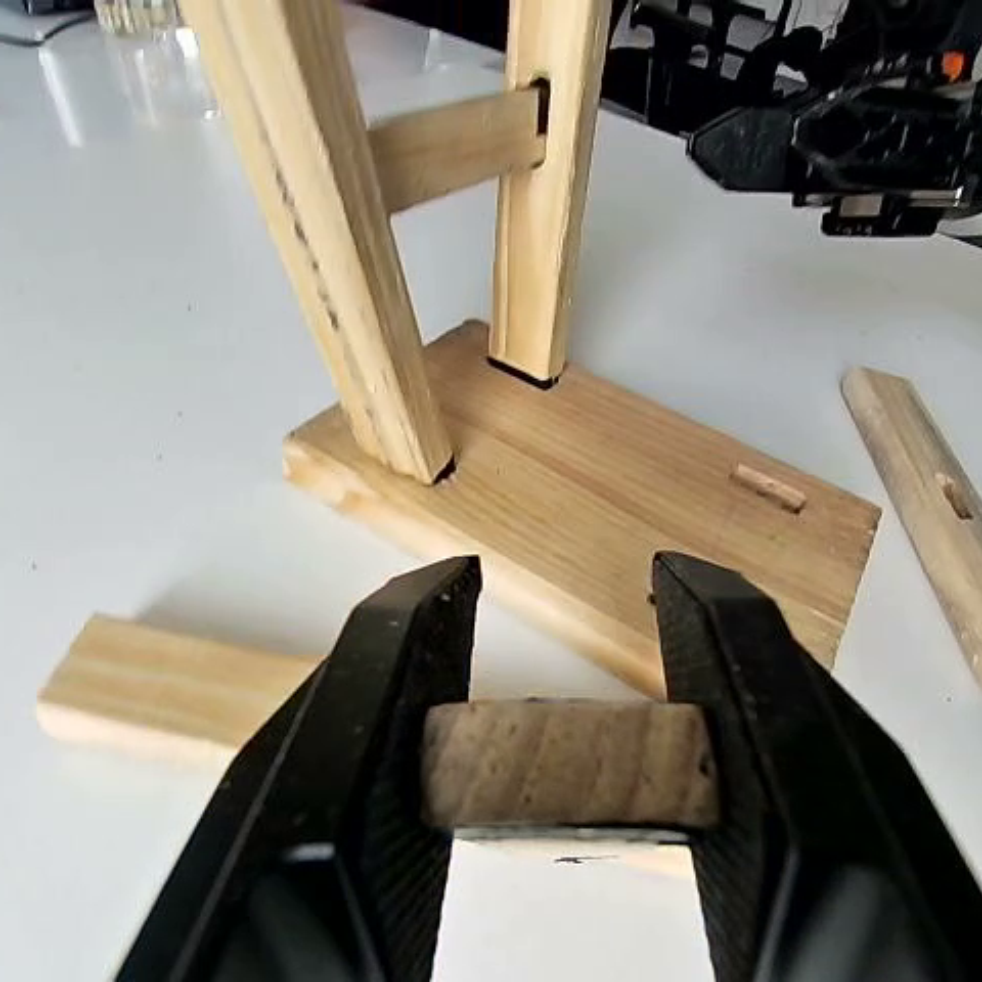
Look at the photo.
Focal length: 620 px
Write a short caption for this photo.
A black gripper holds a small piece of wood in front of a partly assembled wooden structure.
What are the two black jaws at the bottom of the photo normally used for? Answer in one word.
Gripping
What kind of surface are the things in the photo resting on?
They are resting on a smooth white tabletop.
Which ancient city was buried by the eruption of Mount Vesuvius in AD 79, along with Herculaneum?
The Roman city of Pompeii was buried by that eruption.
